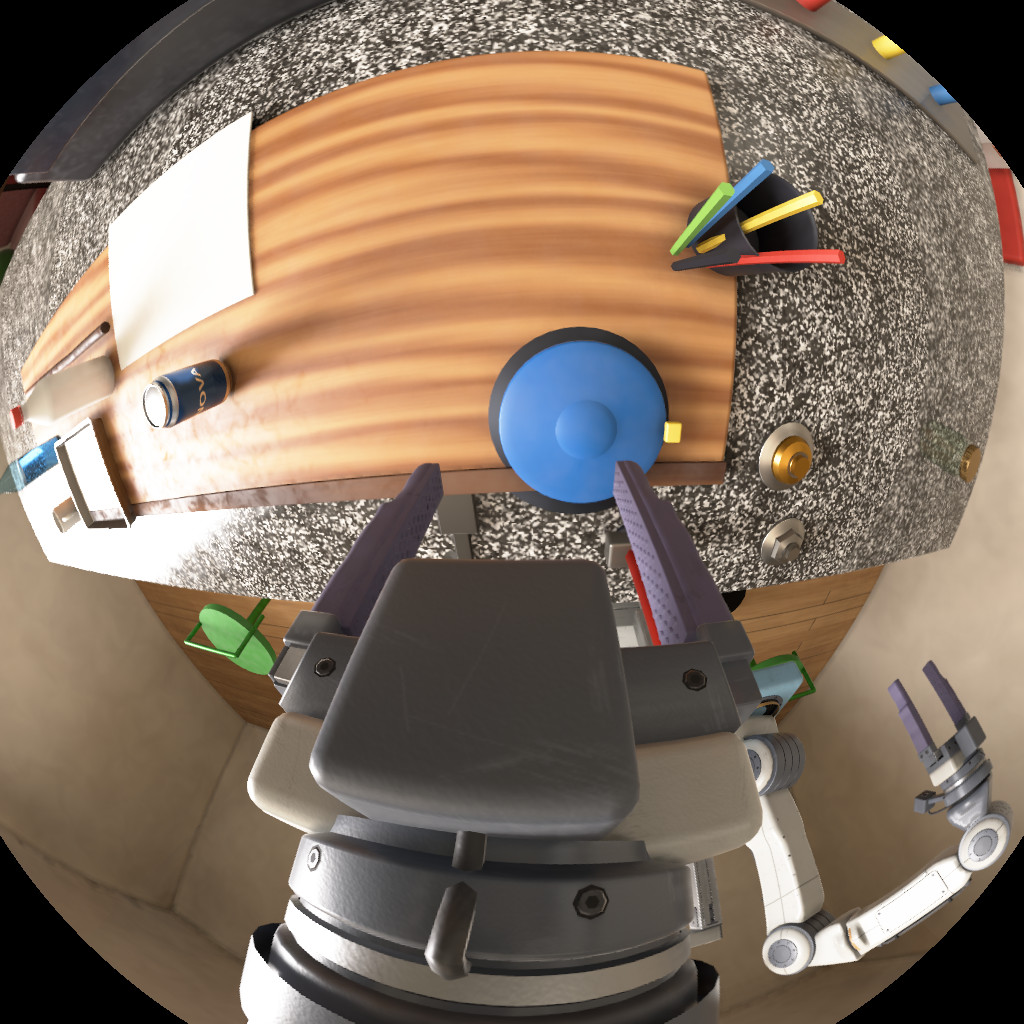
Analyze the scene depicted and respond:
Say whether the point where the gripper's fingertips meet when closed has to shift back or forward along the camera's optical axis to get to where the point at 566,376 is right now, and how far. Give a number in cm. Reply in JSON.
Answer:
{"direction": "forward", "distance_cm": 14.9}

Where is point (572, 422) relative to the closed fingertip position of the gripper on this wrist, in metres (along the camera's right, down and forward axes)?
(0.049, -0.067, 0.163)

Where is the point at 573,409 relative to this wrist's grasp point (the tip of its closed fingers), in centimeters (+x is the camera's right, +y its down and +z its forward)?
(5.0, -7.9, 15.8)

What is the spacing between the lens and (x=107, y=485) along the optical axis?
0.439 meters

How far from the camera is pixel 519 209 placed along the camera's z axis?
265 mm

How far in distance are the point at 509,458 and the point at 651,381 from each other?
0.161m

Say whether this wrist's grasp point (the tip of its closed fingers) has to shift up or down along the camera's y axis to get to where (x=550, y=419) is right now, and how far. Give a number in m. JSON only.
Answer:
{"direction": "up", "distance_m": 0.071}

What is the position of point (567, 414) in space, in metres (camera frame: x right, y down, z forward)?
(0.052, -0.091, 0.328)

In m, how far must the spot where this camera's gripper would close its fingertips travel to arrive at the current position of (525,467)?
0.201

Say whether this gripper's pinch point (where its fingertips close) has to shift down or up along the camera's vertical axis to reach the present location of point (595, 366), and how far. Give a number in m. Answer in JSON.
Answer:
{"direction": "up", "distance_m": 0.117}

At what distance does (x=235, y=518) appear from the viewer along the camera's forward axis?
1.573 ft

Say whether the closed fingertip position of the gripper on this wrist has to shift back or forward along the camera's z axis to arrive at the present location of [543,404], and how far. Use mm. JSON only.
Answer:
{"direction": "forward", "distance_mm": 162}

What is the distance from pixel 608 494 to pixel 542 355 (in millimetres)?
160

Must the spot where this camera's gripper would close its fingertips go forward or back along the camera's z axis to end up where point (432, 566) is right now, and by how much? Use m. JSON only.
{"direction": "back", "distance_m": 0.117}

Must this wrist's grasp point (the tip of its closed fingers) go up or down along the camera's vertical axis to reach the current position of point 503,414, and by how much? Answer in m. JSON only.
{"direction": "up", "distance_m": 0.078}

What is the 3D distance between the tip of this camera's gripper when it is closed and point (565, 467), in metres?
0.200

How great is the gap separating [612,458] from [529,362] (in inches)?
4.88

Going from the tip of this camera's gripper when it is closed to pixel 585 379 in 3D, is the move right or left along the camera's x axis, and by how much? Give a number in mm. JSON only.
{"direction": "right", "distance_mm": 60}

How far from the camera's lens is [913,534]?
0.435 m

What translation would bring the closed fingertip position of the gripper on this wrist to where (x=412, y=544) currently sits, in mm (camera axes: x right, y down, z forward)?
(-43, 28, -39)
